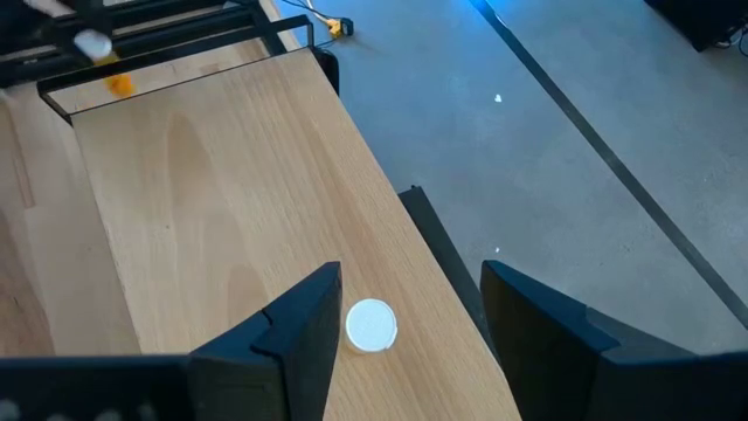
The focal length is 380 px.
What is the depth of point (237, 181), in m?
0.283
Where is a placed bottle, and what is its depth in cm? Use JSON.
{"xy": [373, 325], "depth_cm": 19.2}
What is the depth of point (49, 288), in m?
0.371
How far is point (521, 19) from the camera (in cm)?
194.5
